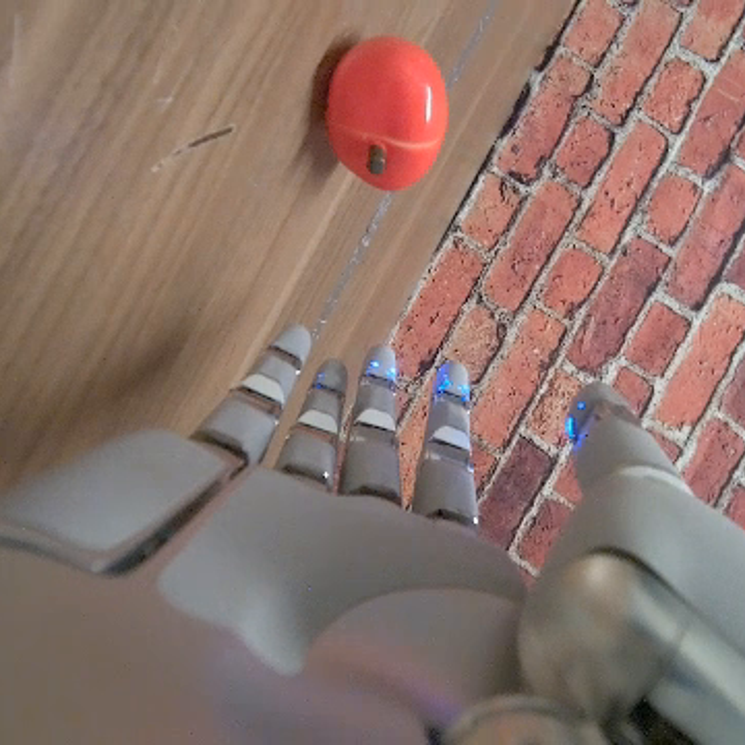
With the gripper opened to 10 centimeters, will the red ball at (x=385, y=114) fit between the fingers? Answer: Yes
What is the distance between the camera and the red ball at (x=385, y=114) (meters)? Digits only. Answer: 0.198
